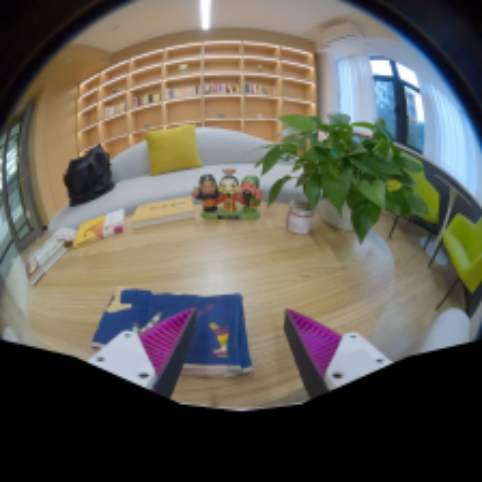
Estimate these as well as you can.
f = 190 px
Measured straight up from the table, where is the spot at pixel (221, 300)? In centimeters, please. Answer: 2.1
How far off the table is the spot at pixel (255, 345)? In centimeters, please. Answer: 0.0
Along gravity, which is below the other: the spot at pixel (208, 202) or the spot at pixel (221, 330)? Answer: spot at pixel (221, 330)
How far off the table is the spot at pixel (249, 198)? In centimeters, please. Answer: 6.1
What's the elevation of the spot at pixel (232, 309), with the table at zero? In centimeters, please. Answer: 2.2
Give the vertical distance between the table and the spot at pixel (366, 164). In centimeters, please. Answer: 22.6
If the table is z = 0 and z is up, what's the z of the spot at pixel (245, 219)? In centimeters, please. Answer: 0.0
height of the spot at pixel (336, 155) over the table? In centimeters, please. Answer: 22.5
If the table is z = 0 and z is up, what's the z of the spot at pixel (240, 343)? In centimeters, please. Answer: 2.2
